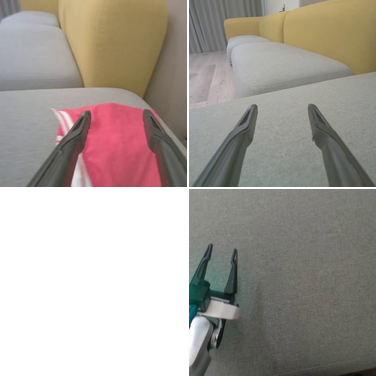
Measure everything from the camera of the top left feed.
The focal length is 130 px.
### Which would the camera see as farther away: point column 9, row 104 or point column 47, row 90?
Point column 47, row 90

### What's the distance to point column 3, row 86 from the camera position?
Approx. 48.8 cm

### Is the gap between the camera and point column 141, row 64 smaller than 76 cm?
Yep

